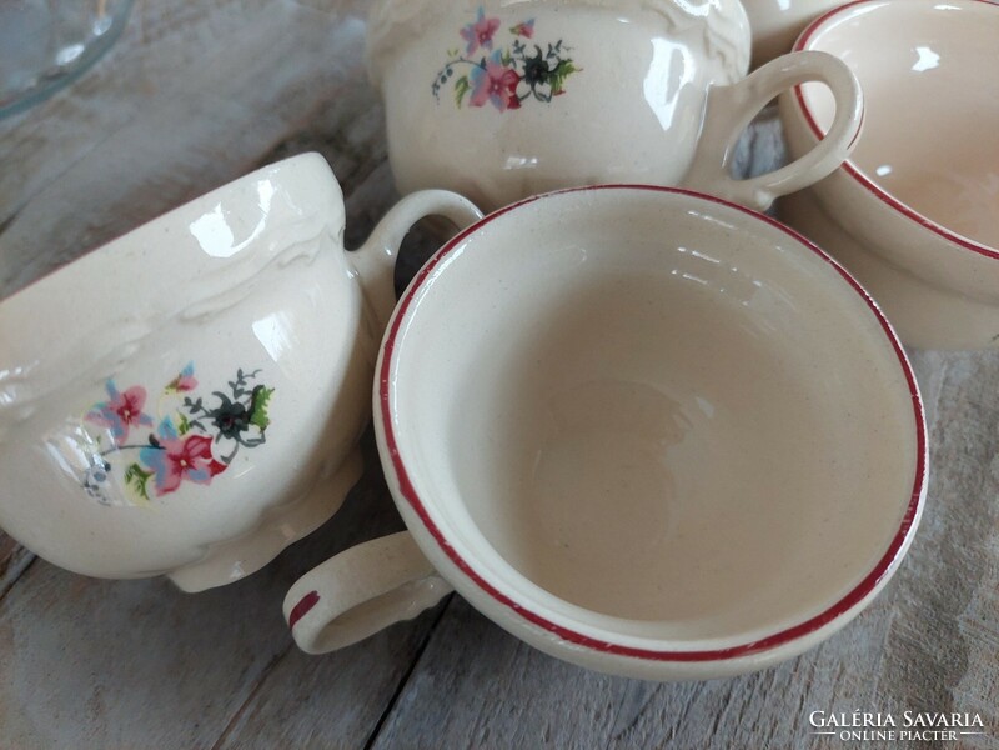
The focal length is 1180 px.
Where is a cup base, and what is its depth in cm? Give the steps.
Location: (272, 534)
Edge pixels: (185, 591), (362, 469)
Size in pixels = √((362 - 185)² + (591 - 469)²) = 215 px
Actual size ≈ 4.1 cm
Distance = focal length · actual size / size in pixels = 1180 · 4.1 / 215 = 22.5 cm
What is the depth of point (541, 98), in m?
0.237
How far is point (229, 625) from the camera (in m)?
0.230
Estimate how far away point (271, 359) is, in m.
0.204
